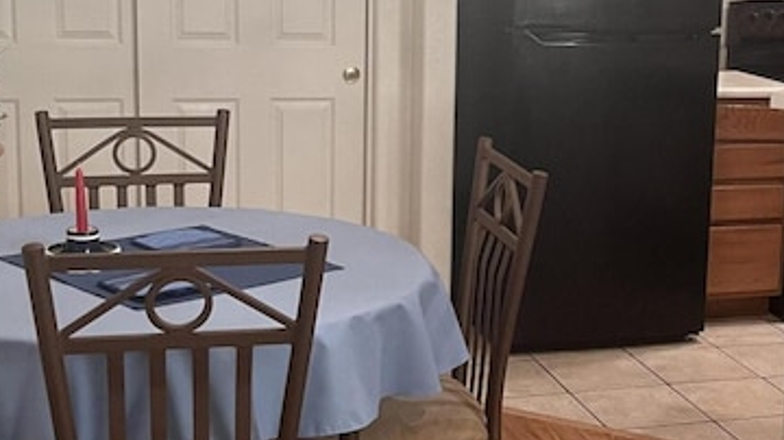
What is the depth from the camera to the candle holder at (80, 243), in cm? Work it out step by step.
Opposite edges: (47, 248), (120, 245)
Real size across the view ~ 14.4 cm
Apparent size = sqrt((120 - 47)**2 + (248 - 245)**2) = 73 px
Focal length ~ 1370 px
Distance from the camera = focal length * real size / apparent size = 1370 * 14.4 / 73 = 270.2 cm
